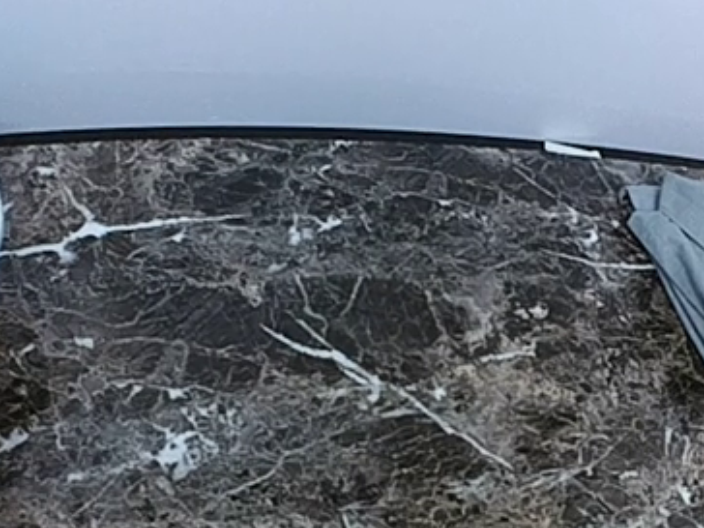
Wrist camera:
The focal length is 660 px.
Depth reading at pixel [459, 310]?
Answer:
The depth is 43.7 cm.
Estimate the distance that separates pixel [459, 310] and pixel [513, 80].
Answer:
Straight line: 23.1 cm.
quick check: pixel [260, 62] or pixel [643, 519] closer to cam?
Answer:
Pixel [643, 519] is closest.
